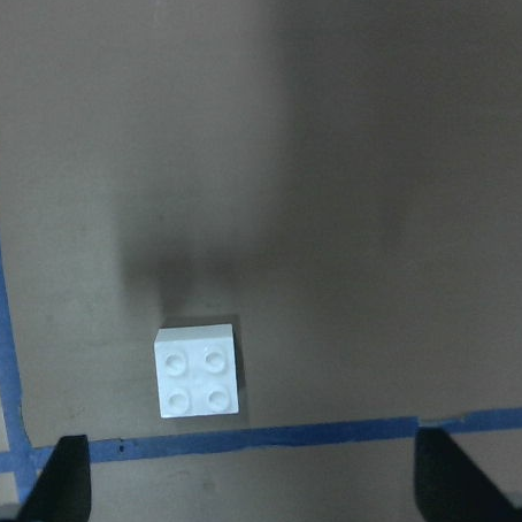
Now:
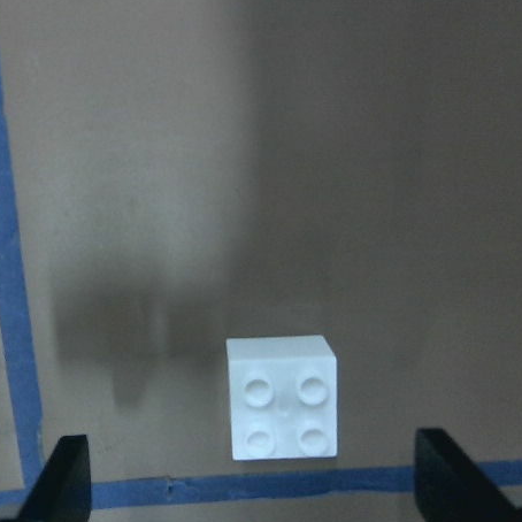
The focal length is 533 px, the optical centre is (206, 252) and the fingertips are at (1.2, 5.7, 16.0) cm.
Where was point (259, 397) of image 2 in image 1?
[176, 369]
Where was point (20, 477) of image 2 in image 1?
[6, 442]
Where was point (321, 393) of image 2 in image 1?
[221, 364]
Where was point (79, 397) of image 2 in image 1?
[49, 377]
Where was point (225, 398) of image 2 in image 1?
[154, 372]
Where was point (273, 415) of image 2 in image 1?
[187, 382]
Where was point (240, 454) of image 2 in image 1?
[165, 413]
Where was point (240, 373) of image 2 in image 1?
[163, 351]
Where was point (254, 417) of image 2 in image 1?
[174, 384]
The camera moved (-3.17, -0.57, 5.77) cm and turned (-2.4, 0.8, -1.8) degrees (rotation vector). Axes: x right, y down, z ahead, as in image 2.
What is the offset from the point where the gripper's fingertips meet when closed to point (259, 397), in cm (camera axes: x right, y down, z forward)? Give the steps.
Same point in image 1: (176, 369)
Lens distortion: small
With the camera's turn undone = (176, 369) rotated by (2.4, -0.8, 1.8) degrees = (166, 345)
Parallax in x = 166 − 259 = -93 px
Pixels from centre = 166 − 206 = -40 px
Depth = (focal length × move right − pixels from centre × move ahead) ÷ parallax = (533 × (-3.17) − (-40) × 5.77) ÷ (-93) = (-1689.61 − (-230.8)) ÷ (-93) = -1458.81 ÷ (-93) = 15.7 cm
Right of the camera = (x − centre x) × depth ÷ focal length = (259 − 206) × 15.7 ÷ 533 = 1.6 cm
Down from the camera = (y − centre y) × depth ÷ focal length = (397 − 252) × 15.7 ÷ 533 = 4.3 cm
From the fingertips = (right, down, depth) − fingertips = (1.6, 4.3, 15.7) − (1.2, 5.7, 16.0) = (0.4, -1.4, -0.3) cm
Would closing now pinch that exact spot? maybe
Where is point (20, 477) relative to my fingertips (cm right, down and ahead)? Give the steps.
Same point in image 1: (6, 442)
Lens distortion: small
With the camera's turn undone = (6, 442) rotated by (2.4, -0.8, 1.8) degrees = (-5, 412)
Parallax in y = 412 − 477 = -65 px
Pixels from centre = 412 − 252 = 160 px
Depth = (focal length × move down − pixels from centre × move ahead) ÷ parallax = (533 × (-0.57) − 160 × 5.77) ÷ (-65) = (-303.81 − 923.2) ÷ (-65) = -1227.01 ÷ (-65) = 18.9 cm
Right of the camera = (x − centre x) × depth ÷ focal length = (20 − 206) × 18.9 ÷ 533 = -6.6 cm
Down from the camera = (y − centre y) × depth ÷ focal length = (477 − 252) × 18.9 ÷ 533 = 8.0 cm
From the fingertips = (right, down, depth) − fingertips = (-6.6, 8.0, 18.9) − (1.2, 5.7, 16.0) = (-7.8, 2.3, 2.9) cm
Would closing now pinch that exact spot? no
